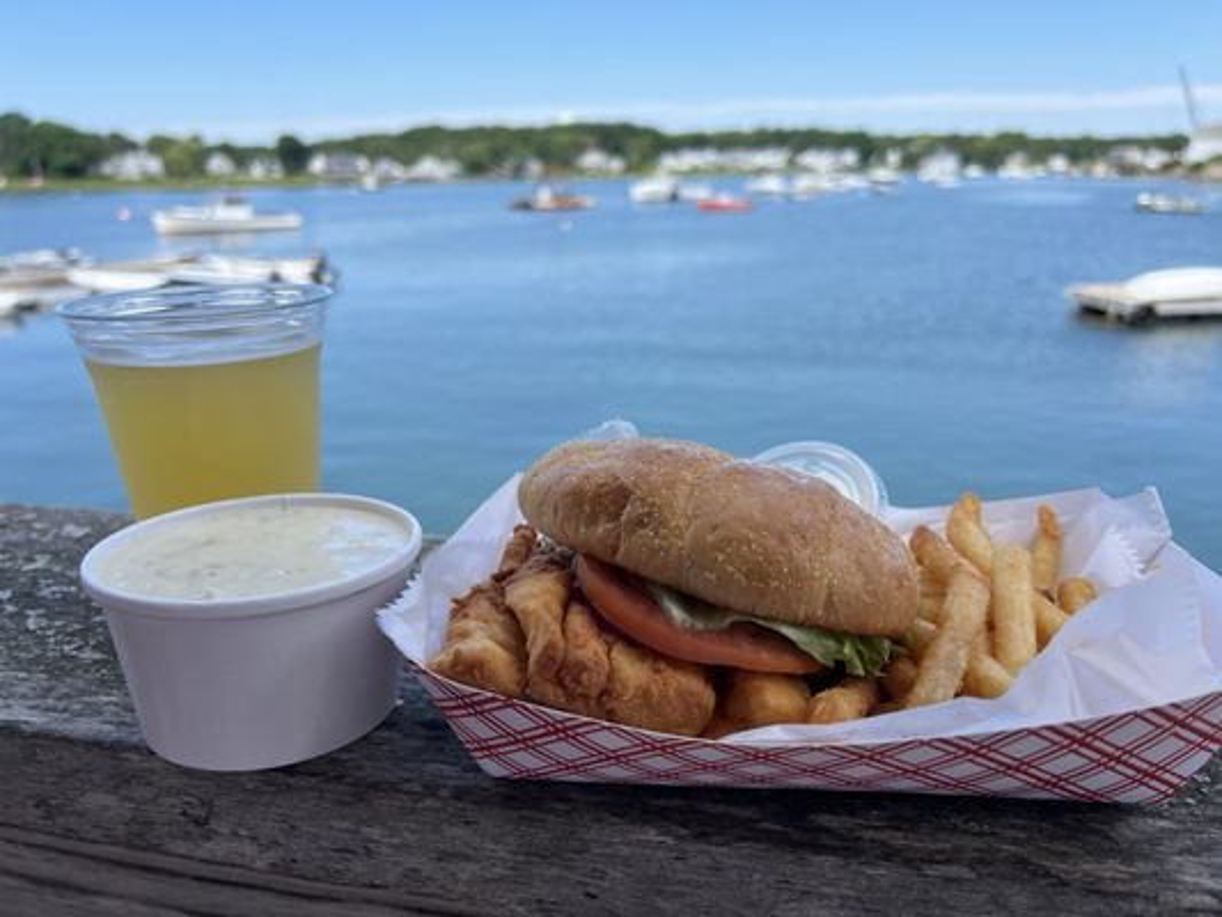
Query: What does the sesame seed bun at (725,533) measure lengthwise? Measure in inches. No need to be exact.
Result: 5
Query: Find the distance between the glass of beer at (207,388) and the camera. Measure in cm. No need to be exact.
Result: 59
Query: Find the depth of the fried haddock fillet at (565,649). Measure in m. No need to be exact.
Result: 0.46
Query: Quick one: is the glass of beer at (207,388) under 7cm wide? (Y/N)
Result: N
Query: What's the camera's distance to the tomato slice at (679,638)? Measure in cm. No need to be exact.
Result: 46
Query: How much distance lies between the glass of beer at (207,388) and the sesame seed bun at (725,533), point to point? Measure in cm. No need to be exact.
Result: 22
